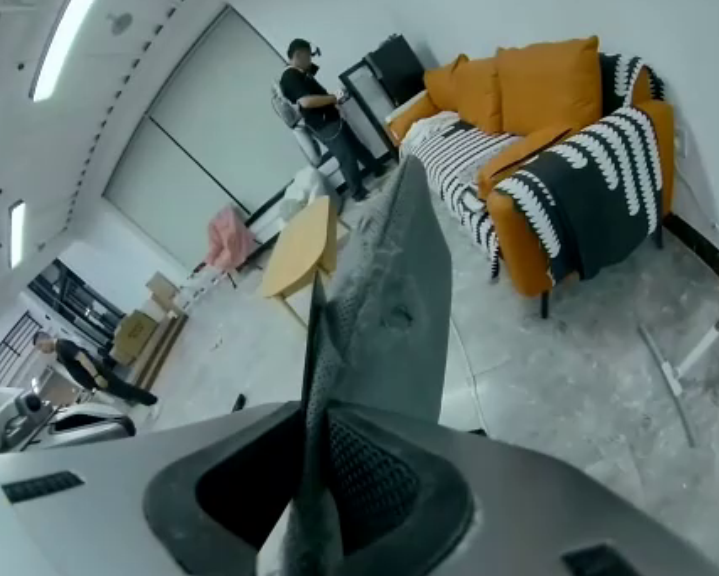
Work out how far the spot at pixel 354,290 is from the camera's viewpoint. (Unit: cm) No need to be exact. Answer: 11 cm
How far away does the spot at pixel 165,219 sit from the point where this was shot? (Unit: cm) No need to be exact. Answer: 321 cm
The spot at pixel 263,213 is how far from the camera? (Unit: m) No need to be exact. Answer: 3.31 m
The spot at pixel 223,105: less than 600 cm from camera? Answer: Yes
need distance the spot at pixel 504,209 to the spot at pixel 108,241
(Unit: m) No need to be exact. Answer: 5.38 m
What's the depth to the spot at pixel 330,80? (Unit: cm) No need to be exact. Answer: 217 cm
